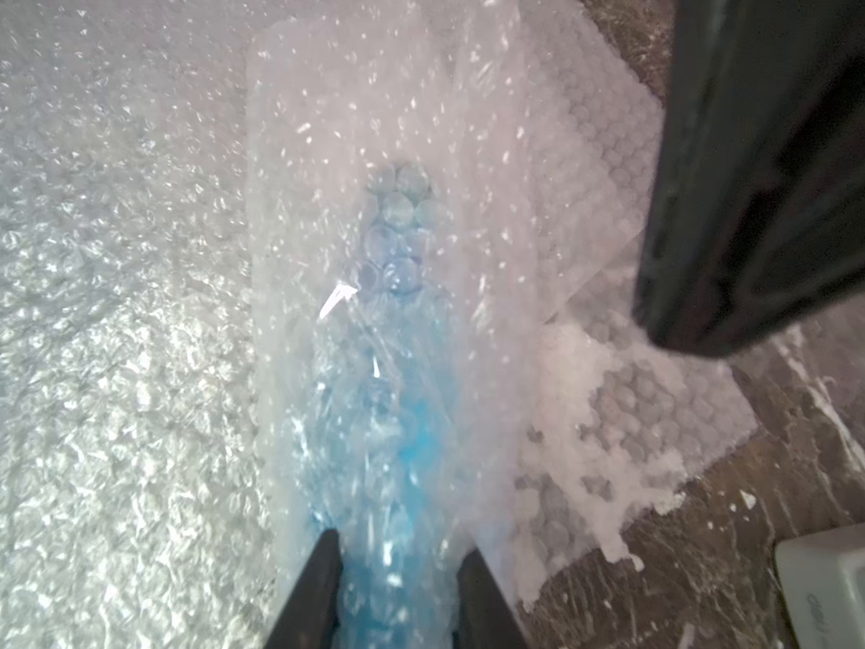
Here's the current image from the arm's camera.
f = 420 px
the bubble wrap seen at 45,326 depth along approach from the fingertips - 7.0 cm
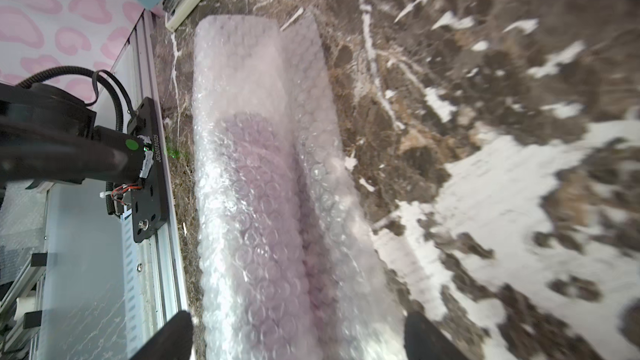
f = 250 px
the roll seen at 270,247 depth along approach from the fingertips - 5.3 cm
